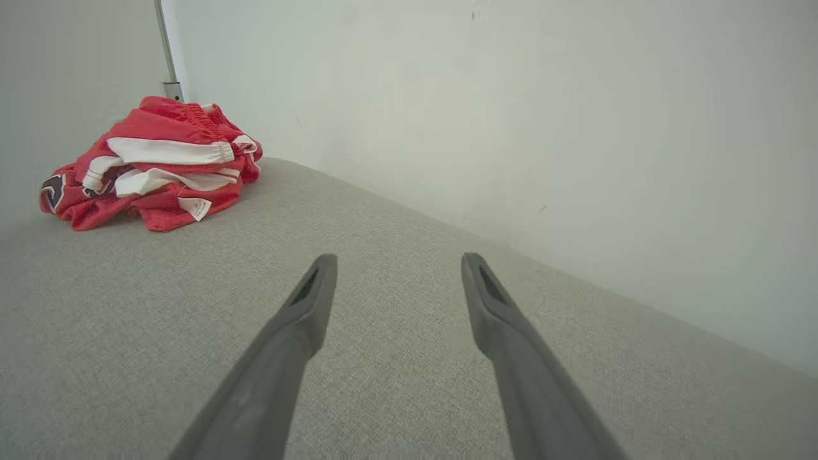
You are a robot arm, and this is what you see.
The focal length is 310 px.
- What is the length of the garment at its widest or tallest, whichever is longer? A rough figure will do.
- Probably 188 mm.
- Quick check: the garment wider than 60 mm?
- yep
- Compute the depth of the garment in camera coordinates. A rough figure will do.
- About 304 mm.
